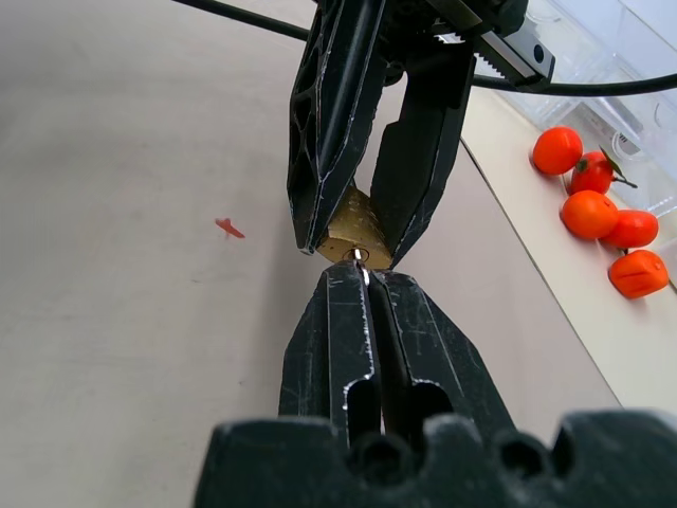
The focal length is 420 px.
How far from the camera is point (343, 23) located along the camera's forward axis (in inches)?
4.15

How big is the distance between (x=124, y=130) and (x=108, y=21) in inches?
3.23

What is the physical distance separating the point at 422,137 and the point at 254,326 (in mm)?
106

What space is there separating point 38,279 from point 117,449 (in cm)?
6.8

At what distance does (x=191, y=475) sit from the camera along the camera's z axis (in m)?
0.143

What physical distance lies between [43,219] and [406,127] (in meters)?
0.145

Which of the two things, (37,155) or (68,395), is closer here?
(68,395)

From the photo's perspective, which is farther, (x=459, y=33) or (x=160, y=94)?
(x=160, y=94)

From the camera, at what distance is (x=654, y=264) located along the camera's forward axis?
0.325 metres

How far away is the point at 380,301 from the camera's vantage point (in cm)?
8.0

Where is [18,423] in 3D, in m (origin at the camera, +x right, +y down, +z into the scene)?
(-0.100, 0.054, 0.129)

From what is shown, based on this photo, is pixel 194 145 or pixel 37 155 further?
pixel 194 145

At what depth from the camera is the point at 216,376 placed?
0.537 feet

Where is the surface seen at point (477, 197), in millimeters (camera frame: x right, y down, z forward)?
(108, -42, 316)

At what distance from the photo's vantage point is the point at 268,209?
217mm

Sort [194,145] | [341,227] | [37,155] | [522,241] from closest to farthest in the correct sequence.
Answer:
[341,227] → [37,155] → [194,145] → [522,241]

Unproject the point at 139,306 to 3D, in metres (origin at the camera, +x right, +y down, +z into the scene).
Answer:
(-0.078, 0.021, 0.163)

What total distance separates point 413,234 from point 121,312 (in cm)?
11.5

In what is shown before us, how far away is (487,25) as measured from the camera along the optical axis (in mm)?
120

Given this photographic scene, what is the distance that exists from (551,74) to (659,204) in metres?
0.365

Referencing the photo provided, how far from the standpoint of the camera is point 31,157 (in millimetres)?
174

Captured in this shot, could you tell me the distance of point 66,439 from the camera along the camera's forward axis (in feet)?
0.434

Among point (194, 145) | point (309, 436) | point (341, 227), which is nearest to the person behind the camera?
point (309, 436)
